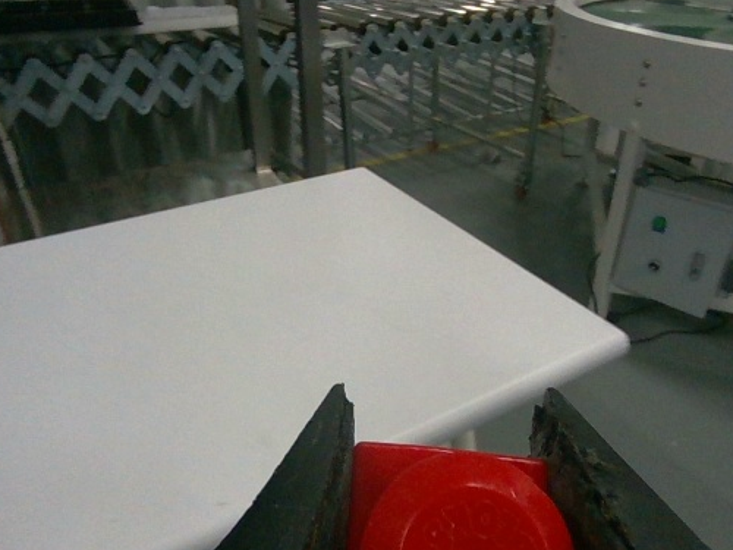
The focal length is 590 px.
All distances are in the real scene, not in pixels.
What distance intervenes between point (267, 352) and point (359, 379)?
9.1cm

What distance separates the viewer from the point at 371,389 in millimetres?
477

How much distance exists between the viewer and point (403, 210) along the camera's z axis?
765 millimetres

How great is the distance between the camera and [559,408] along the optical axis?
0.289ft

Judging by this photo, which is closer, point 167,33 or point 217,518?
point 217,518

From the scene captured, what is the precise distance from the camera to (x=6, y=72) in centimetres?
143.8

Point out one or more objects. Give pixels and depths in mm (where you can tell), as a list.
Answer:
- red block (458, 536): 68 mm
- steel shelf (304, 55): 1108 mm
- white table (173, 332)

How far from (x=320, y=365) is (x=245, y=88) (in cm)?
117.2

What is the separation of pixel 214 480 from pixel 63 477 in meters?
0.108

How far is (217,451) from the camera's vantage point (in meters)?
0.425

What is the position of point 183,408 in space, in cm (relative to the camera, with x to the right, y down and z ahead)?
(-14.3, 10.5, 46.7)

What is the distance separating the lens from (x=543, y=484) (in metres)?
0.082

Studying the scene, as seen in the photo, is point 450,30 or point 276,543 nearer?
point 276,543

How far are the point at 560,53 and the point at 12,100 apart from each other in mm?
1483

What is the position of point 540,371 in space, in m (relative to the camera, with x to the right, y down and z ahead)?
(0.146, 0.082, 0.489)

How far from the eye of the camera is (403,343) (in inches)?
20.77

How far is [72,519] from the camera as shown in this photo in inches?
15.12

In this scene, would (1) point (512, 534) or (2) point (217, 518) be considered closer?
(1) point (512, 534)
